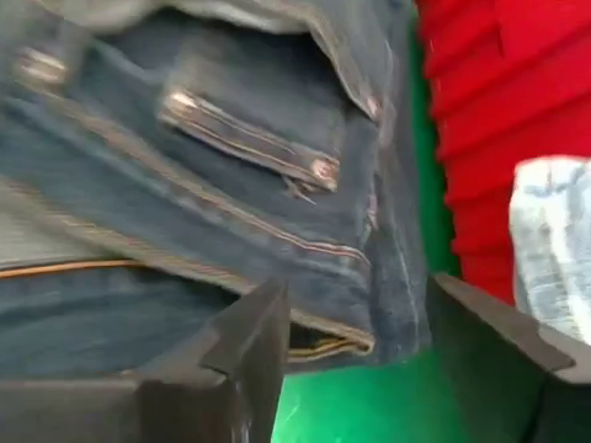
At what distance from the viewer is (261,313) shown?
0.074 metres

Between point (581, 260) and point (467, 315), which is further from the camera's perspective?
point (581, 260)

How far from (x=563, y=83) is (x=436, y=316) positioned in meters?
0.175

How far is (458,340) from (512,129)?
0.618 ft

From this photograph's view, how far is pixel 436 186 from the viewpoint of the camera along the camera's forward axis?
0.953ft

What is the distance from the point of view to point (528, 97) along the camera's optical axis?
21.7 centimetres

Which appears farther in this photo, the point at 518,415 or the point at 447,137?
the point at 447,137

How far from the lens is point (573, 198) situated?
0.467 ft

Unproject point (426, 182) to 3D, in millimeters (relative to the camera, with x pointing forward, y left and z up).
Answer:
(286, -96, 28)

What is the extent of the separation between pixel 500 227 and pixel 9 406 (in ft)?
0.831

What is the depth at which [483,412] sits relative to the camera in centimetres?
7.5

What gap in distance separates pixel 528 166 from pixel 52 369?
0.644ft

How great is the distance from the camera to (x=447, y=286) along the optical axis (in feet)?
0.294

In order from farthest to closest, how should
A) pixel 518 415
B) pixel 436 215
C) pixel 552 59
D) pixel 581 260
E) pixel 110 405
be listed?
pixel 436 215 > pixel 552 59 > pixel 581 260 > pixel 518 415 > pixel 110 405

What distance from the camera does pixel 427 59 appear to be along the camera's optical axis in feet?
0.978

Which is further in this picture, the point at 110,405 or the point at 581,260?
the point at 581,260

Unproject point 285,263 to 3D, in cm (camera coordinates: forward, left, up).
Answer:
(18.4, 0.4, -1.9)

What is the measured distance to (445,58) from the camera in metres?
0.277

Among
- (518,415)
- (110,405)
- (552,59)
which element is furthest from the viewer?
(552,59)

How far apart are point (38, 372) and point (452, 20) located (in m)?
0.304

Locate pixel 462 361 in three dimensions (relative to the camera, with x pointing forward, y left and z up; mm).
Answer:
(83, -36, -30)

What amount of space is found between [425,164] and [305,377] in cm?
17.2

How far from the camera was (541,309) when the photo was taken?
0.489 feet
